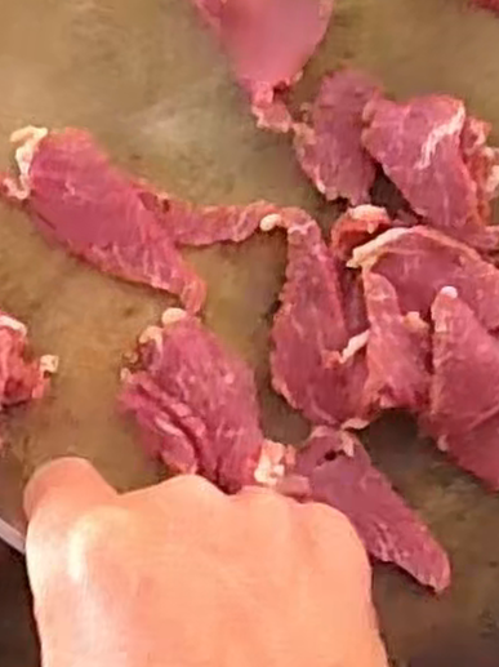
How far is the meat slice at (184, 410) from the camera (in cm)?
31.2
